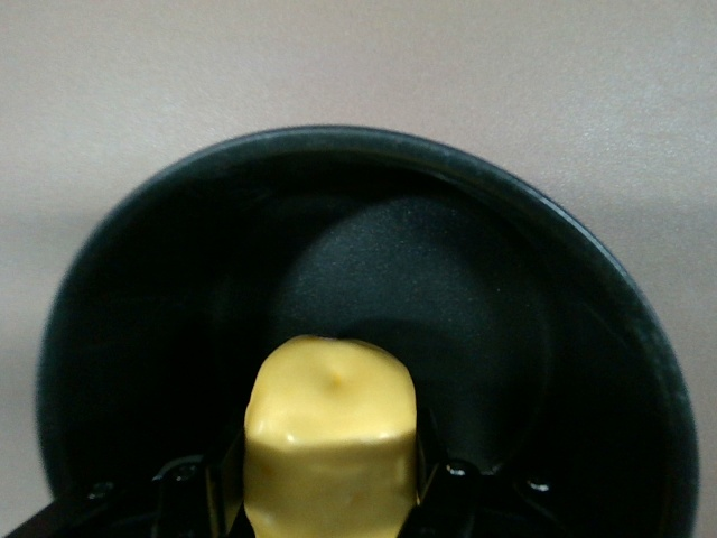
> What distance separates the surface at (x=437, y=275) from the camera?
176 millimetres.
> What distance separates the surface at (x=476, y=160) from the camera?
96 millimetres.
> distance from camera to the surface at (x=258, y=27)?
175 millimetres.
